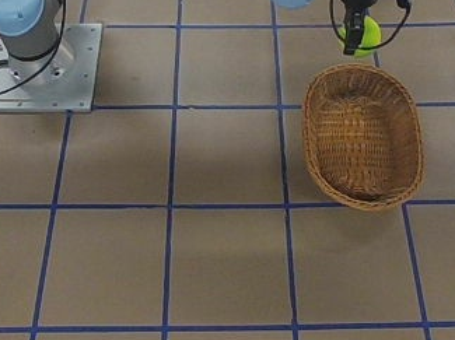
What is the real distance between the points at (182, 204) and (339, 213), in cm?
32.2
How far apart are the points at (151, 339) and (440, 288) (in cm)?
54.7
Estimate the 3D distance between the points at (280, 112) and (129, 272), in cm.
47.8
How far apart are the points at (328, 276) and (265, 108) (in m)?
0.395
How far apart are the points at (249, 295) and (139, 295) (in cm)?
20.9
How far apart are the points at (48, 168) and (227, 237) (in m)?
0.414
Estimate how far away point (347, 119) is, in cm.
114.4
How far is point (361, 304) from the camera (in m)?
0.966
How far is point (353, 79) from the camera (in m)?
1.166
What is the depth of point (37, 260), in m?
1.009
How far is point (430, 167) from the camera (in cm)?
110.5
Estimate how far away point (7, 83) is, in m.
1.194
